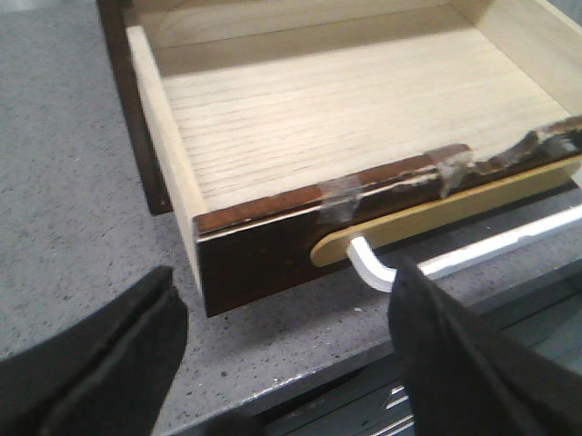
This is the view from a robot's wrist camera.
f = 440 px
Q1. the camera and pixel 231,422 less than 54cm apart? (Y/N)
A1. Y

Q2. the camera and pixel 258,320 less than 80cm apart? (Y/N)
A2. Y

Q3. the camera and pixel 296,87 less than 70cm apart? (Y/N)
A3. Y

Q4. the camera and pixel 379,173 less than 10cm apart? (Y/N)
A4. N

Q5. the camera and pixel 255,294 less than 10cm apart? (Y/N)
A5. N

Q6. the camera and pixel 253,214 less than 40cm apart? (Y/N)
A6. Y

